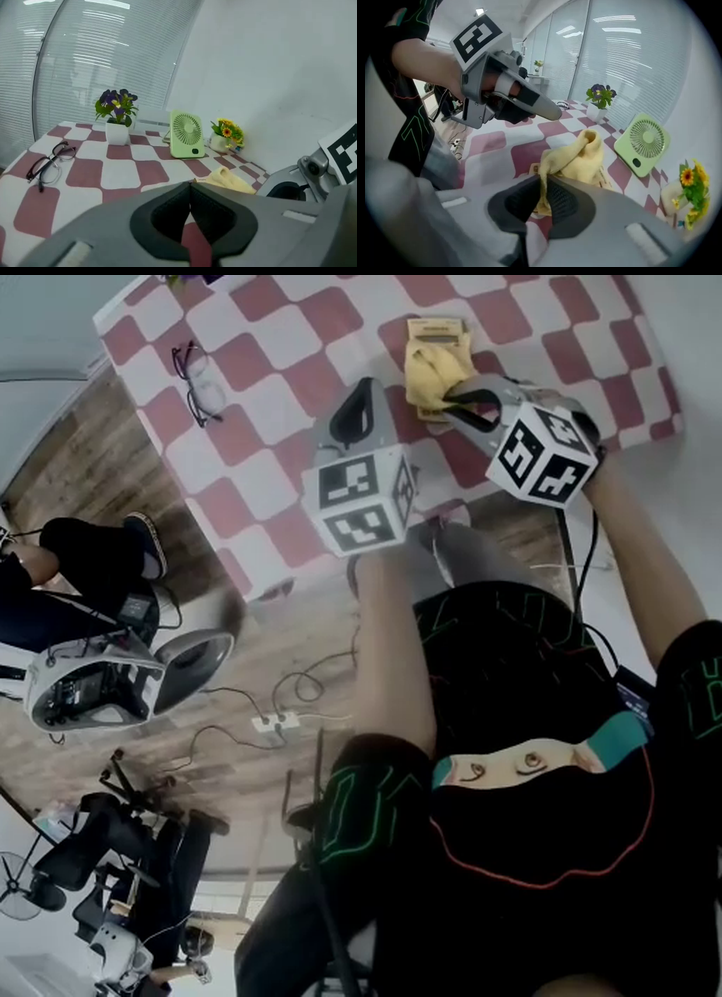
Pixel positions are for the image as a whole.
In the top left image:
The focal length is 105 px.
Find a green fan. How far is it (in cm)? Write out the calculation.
Pixel: (187, 134)
Edges: (187, 112), (187, 158)
Size in pixels = 158 − 112 = 46 px
True size ≈ 16.2 cm
Depth = focal length × true size / size in pixels = 105 × 16.2 / 46 = 37.0 cm
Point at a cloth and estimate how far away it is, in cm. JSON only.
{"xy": [228, 180], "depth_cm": 14.6}
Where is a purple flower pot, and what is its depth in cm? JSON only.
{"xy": [116, 119], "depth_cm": 25.2}
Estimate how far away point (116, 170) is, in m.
0.182
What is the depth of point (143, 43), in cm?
58.3
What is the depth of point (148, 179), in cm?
19.6
